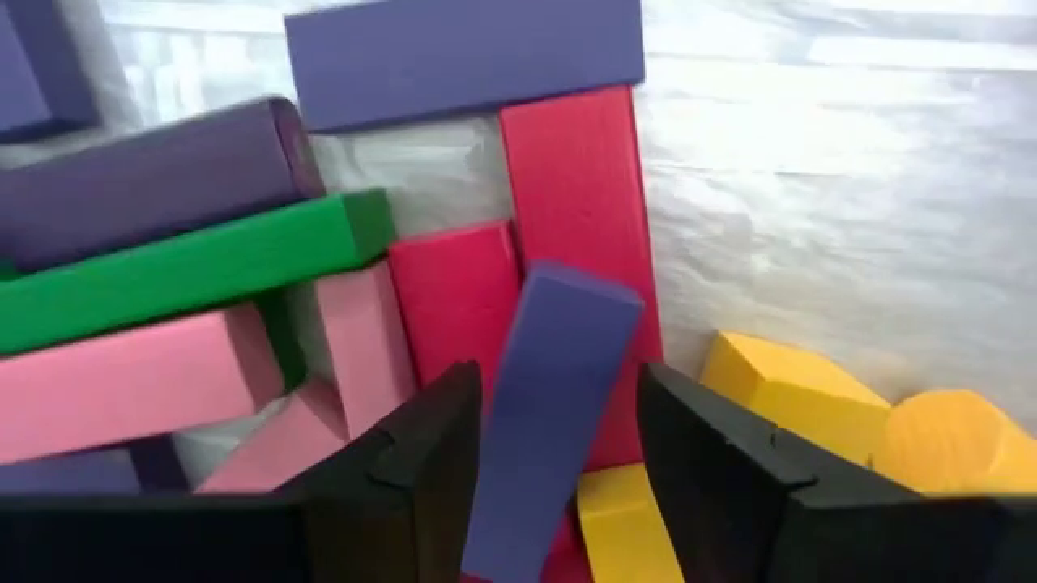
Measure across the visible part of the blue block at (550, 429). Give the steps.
Real span ≈ 2.5 cm
Opposite edges: (491, 412), (591, 442)
Span in pixels = √((591 - 491)² + (442 - 412)²) = 104 px
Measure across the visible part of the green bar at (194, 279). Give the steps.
Real span ≈ 1.7 cm
Opposite edges: (183, 233), (202, 310)
Span in pixels = √((202 - 183)² + (310 - 233)²) = 79 px
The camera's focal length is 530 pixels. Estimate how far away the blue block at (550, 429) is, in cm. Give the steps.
Distance from the camera = focal length × real span / span in pixels = 530 × 2.5 / 104 = 12.7 cm
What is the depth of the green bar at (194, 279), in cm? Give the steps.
Distance from the camera = focal length × real span / span in pixels = 530 × 1.7 / 79 = 11.4 cm
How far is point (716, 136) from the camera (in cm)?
12.9
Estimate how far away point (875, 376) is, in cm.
14.0
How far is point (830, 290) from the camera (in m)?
0.136
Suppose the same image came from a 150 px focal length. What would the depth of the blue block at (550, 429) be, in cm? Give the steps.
Distance from the camera = focal length × real span / span in pixels = 150 × 2.5 / 104 = 3.6 cm
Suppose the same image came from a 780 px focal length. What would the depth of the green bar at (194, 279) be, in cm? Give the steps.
Distance from the camera = focal length × real span / span in pixels = 780 × 1.7 / 79 = 16.8 cm
